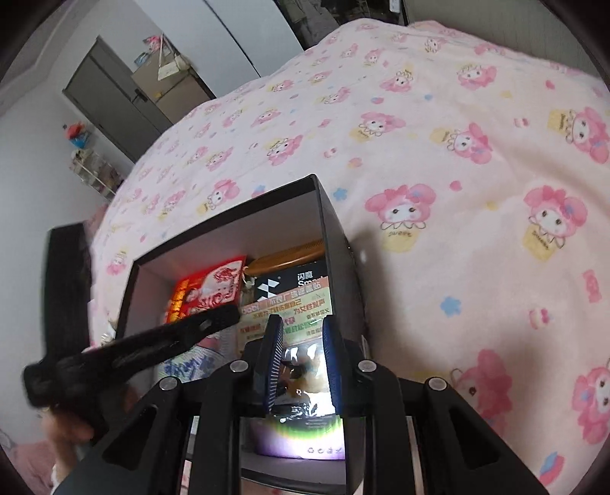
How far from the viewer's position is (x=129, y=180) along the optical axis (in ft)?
3.01

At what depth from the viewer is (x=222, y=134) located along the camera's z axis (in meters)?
0.60

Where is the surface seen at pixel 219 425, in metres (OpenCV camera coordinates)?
(-0.022, 0.044, 0.049)

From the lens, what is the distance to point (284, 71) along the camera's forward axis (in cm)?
68.9

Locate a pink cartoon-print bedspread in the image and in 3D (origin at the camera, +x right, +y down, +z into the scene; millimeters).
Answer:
(458,190), at (181, -81, 221)

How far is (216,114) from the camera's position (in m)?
0.73

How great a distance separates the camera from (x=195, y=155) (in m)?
0.62

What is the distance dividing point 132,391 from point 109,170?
2.56 metres

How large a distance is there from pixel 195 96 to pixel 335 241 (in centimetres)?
197.9

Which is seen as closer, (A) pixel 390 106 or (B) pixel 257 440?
(B) pixel 257 440

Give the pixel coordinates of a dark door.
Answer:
(111, 103)

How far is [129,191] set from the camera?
2.515ft

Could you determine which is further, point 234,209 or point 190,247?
point 190,247

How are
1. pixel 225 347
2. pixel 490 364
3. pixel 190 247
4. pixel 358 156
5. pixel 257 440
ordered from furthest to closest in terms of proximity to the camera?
pixel 358 156 > pixel 190 247 > pixel 225 347 > pixel 257 440 > pixel 490 364

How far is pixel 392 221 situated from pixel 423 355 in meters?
0.15

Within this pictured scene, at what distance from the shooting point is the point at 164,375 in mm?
249

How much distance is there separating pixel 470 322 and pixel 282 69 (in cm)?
102.8

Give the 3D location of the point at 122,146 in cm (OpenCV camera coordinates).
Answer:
(-208.2, -132.6, 189.1)

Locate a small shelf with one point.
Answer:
(88, 160)

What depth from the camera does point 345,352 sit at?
83mm
